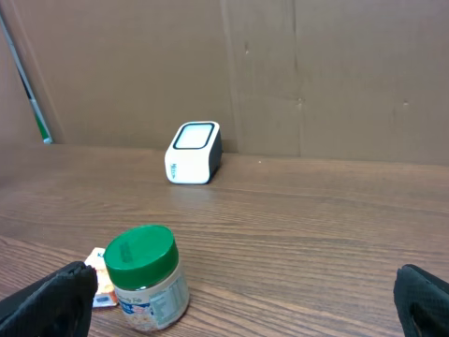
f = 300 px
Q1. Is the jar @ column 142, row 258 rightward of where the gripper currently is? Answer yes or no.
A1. no

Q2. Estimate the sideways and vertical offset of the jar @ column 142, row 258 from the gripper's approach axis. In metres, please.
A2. left: 0.097; down: 0.115

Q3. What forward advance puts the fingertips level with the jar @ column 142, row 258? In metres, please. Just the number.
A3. 0.138

